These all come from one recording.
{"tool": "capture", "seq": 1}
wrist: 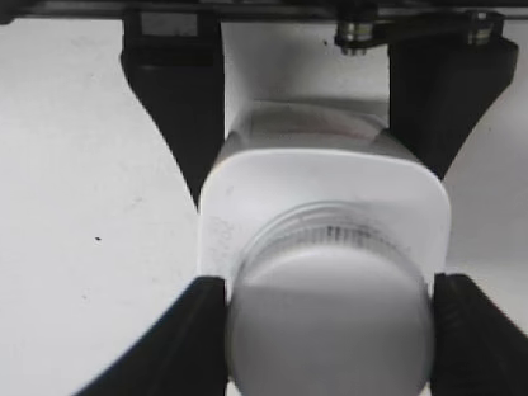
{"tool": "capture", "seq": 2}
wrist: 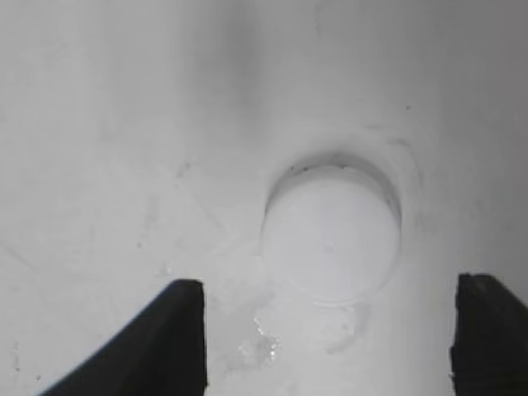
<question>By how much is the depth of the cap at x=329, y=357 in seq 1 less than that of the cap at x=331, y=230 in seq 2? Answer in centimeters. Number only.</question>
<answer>5.2</answer>
